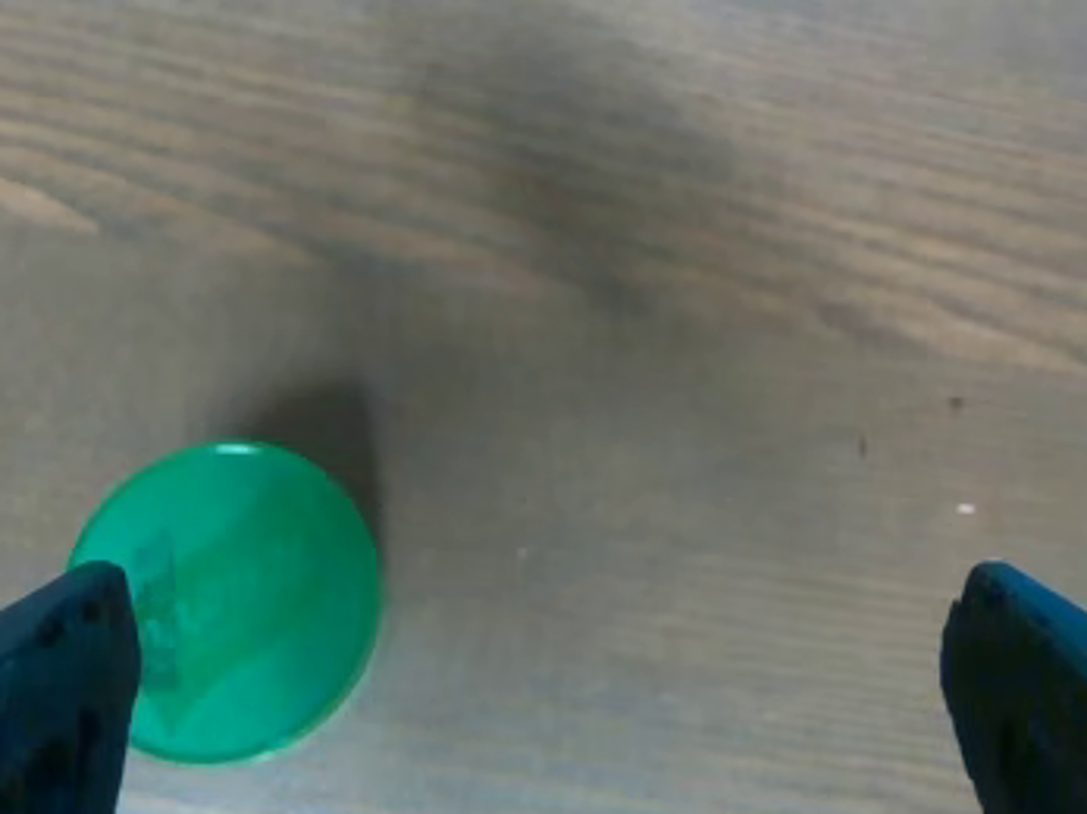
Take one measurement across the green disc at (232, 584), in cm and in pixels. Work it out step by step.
Physical size: about 6.2 cm
Endpoints: (186, 453), (288, 742)
Size in the image = sqrt((288 - 186)^2 + (742 - 453)^2) = 306 px
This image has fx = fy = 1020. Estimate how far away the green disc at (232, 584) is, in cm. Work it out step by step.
Distance from the camera = focal length * physical size / size in the image = 1020 * 6.2 / 306 = 20.7 cm
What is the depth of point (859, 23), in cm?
39.9
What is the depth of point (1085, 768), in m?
0.073
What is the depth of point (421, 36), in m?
0.369
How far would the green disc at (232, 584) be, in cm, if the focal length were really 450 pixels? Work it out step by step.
Distance from the camera = focal length * physical size / size in the image = 450 * 6.2 / 306 = 9.1 cm
